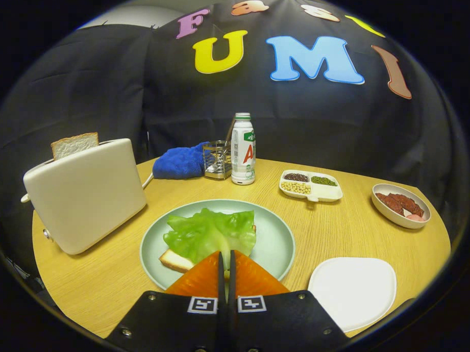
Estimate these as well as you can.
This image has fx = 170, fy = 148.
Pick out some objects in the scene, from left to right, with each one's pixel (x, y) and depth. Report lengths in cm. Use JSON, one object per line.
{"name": "bread slice", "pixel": [170, 259], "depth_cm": 16.9}
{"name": "blue towel", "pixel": [177, 162], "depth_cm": 45.5}
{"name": "green lettuce leaf", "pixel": [194, 238], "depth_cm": 17.8}
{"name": "metal utensil holder", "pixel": [217, 160], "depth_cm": 45.0}
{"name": "white bottle", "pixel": [243, 140], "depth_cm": 38.3}
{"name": "light green plate", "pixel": [274, 248], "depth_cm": 20.5}
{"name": "white divided dish", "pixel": [319, 193], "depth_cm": 34.6}

